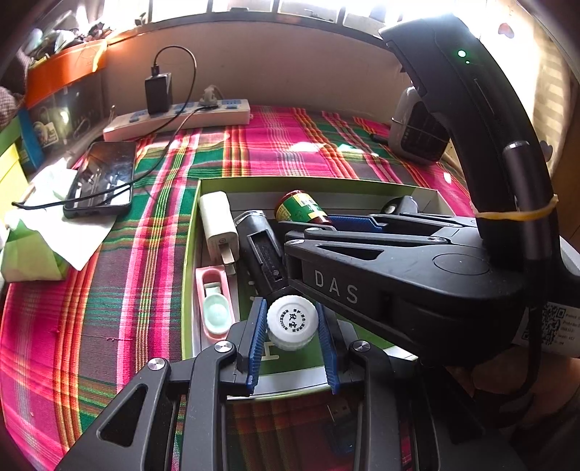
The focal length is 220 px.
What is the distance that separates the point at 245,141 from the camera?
275 mm

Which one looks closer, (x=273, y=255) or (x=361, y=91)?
(x=273, y=255)

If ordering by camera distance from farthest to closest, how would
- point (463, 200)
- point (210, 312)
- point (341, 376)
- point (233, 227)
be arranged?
point (463, 200) > point (233, 227) > point (210, 312) > point (341, 376)

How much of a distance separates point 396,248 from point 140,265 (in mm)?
165

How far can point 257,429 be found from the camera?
9.1cm

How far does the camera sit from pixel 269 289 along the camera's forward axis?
12.6cm

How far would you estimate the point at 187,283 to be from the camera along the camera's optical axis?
0.349ft

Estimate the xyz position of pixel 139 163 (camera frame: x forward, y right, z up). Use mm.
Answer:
(218, -186, 103)

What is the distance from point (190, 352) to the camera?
9.0 cm

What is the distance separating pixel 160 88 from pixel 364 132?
0.373m

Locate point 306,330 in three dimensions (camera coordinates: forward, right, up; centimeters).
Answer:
(11.1, 0.9, -4.4)

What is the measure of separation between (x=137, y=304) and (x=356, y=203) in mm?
198

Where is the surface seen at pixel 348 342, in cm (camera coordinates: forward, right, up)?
(8.3, 2.4, -3.9)

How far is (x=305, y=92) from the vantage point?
1.339 ft

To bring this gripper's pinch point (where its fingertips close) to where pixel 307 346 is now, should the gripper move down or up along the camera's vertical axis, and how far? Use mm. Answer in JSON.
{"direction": "down", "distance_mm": 25}

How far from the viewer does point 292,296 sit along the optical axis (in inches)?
4.73

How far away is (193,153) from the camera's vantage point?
0.787 ft

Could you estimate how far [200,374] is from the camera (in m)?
0.062

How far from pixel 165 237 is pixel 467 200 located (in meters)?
0.455

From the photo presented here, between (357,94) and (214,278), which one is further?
(357,94)

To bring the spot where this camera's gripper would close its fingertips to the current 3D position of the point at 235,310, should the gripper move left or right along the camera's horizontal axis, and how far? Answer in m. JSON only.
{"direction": "left", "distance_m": 0.033}

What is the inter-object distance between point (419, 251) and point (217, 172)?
0.684 ft

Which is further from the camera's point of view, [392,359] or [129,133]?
[129,133]

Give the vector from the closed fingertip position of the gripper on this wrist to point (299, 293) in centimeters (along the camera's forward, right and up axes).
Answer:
(0.3, 0.6, 0.6)

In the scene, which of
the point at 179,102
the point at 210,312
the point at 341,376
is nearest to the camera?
the point at 341,376

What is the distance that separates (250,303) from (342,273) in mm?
87

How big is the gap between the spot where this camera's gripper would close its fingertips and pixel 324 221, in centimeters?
6.0
